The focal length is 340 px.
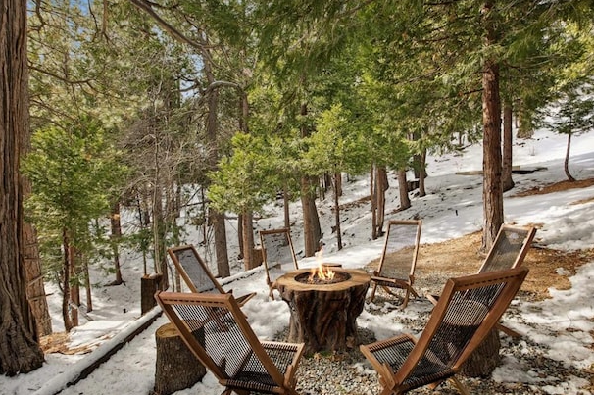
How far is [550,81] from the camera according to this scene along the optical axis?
24.6 feet

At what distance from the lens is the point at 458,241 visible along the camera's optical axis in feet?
30.2

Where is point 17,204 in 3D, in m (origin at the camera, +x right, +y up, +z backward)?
(-2.93, -0.07, -3.58)

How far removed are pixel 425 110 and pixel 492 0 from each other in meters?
3.11

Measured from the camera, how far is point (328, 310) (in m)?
3.54

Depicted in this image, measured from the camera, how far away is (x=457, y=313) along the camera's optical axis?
240cm

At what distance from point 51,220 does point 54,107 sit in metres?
3.55

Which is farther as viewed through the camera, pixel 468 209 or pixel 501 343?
pixel 468 209

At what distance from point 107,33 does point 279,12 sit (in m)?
4.79

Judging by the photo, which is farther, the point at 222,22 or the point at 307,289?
the point at 222,22

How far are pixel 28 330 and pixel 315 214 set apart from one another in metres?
10.4

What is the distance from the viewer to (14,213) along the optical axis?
3521 mm

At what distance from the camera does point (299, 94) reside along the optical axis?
5112mm

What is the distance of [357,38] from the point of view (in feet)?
15.6

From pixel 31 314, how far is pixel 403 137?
10943mm

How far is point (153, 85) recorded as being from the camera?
8.73 m

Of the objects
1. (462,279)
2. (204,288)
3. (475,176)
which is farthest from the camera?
(475,176)

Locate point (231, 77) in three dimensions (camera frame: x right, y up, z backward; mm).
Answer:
(-2008, 3685, -10488)

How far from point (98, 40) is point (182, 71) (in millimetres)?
4803

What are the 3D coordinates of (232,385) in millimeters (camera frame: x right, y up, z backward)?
(-489, -1435, -2582)

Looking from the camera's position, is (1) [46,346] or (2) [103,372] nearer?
(2) [103,372]

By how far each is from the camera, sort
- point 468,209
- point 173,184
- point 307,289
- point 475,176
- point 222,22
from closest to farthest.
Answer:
1. point 307,289
2. point 222,22
3. point 173,184
4. point 468,209
5. point 475,176

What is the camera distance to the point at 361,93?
10.3 meters
